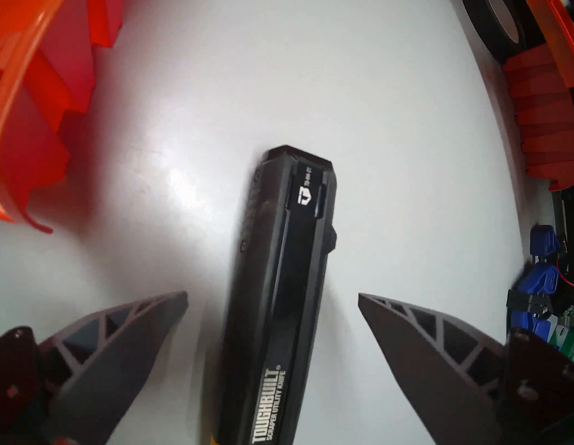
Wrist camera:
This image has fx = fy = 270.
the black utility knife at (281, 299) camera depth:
10.8 cm.
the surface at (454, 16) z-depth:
22.4 cm.
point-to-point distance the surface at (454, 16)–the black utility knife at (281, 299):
31.0 cm.
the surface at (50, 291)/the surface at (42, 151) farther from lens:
The surface at (50, 291).
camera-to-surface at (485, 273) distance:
22.9 cm.
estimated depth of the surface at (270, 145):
13.4 cm.
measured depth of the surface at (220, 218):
12.2 cm.
